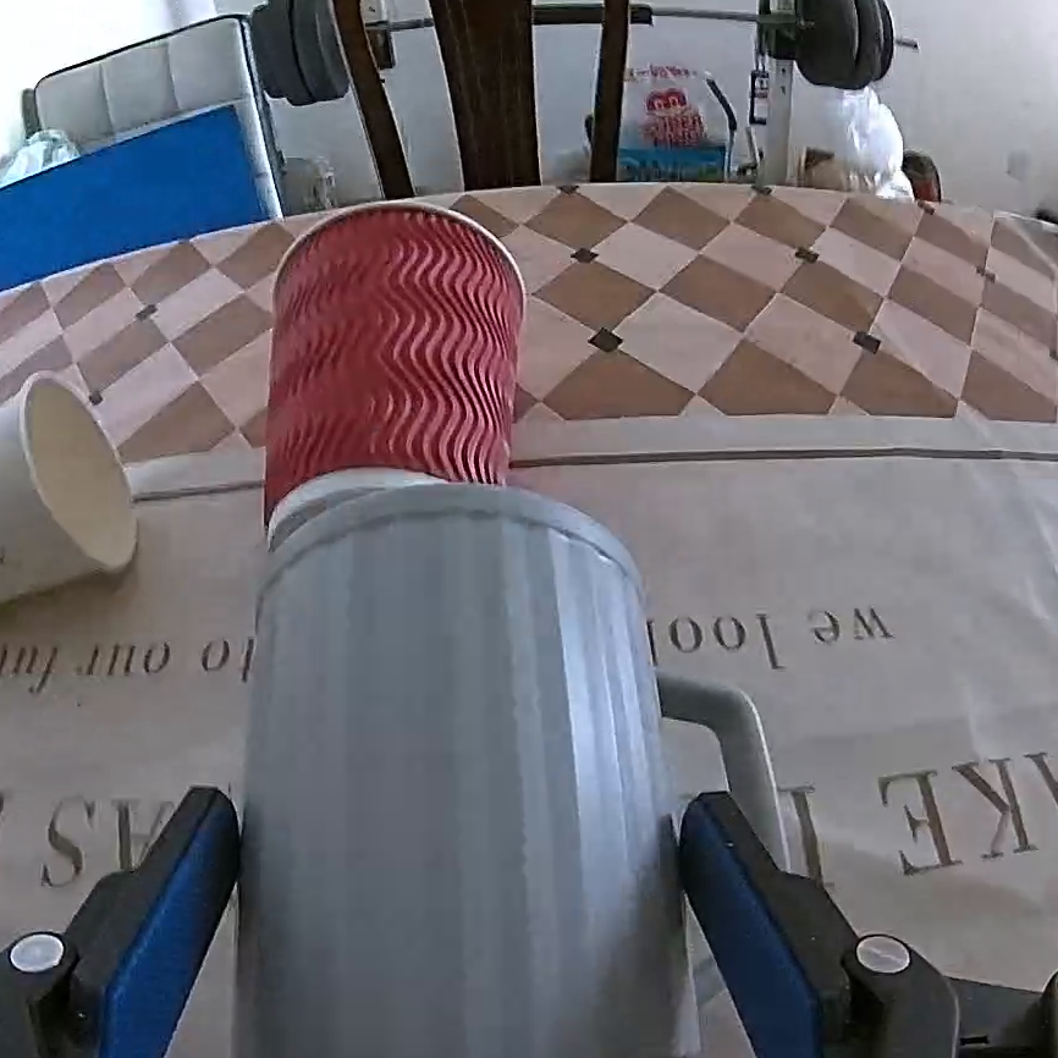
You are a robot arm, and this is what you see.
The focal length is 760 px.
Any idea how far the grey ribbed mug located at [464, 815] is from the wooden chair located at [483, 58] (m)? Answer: Roughly 1.142 m.
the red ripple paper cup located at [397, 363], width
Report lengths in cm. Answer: The red ripple paper cup located at [397, 363]: about 7.6 cm.
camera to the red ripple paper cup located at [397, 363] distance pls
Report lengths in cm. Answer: About 19.6 cm from the camera.
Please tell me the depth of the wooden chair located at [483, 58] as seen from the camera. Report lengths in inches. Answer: About 34.8 in from the camera.
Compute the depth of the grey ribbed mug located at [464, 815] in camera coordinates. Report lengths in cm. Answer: The camera is 9.3 cm from the grey ribbed mug located at [464, 815].
